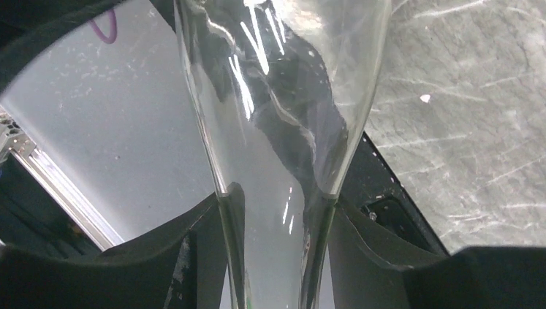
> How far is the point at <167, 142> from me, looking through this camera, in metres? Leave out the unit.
0.469
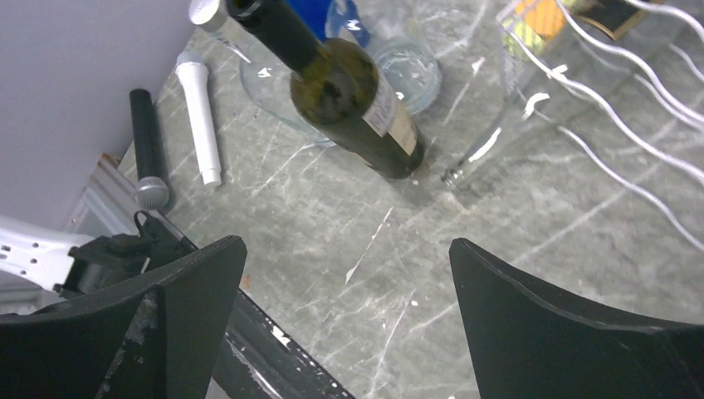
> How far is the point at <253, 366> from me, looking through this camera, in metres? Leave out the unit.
0.479
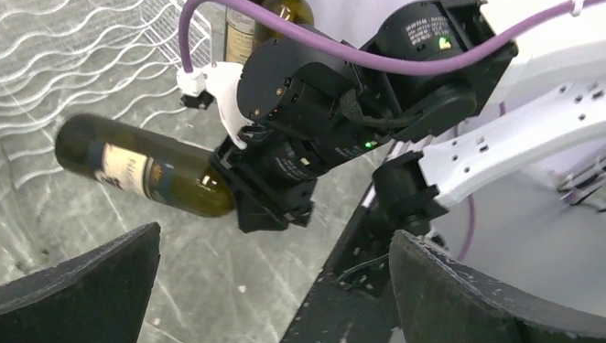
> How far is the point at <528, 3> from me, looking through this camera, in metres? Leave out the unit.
0.279
